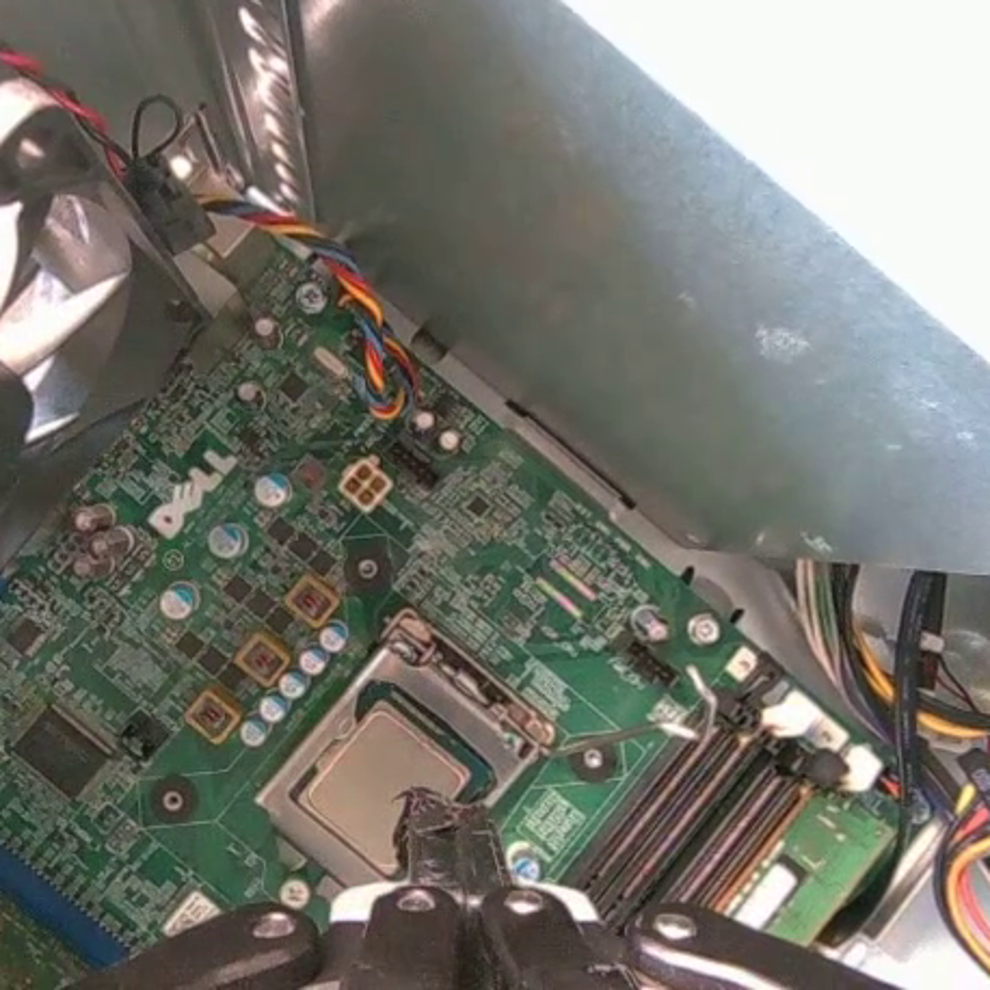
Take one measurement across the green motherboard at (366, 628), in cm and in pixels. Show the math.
Physical size ≈ 16.7 cm
Opposite edges: (70, 943), (533, 452)
Size in the image = √((533 - 70)² + (943 - 452)²) = 675 px
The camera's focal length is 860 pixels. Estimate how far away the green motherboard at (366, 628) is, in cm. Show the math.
Distance from the camera = focal length × physical size / size in the image = 860 × 16.7 / 675 = 21.3 cm
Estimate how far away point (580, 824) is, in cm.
22.0
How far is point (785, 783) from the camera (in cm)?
21.6
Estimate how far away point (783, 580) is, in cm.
23.5
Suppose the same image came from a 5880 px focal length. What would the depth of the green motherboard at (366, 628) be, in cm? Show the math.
Distance from the camera = focal length × physical size / size in the image = 5880 × 16.7 / 675 = 145.5 cm
